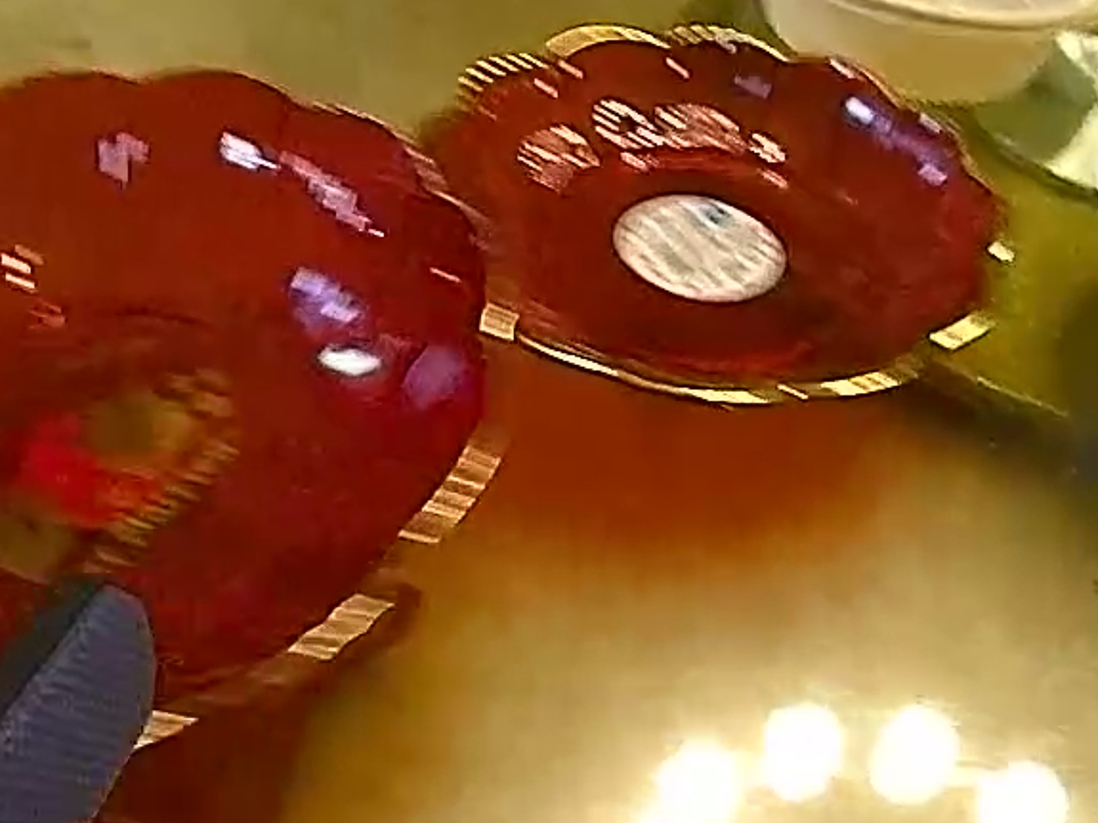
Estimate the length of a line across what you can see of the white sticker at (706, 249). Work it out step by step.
True size ≈ 5.0 cm
Edges: (611, 242), (786, 255)
Apparent size = √((786 − 611)² + (255 − 242)²) = 175 px
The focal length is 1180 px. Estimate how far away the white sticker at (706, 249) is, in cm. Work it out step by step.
Depth = focal length × true size ÷ apparent size = 1180 × 5.0 ÷ 175 = 33.7 cm
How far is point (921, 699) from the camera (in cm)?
26.5
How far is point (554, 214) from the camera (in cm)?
33.3
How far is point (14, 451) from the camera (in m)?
0.249
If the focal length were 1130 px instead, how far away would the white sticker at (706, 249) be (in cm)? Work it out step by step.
Depth = focal length × true size ÷ apparent size = 1130 × 5.0 ÷ 175 = 32.3 cm
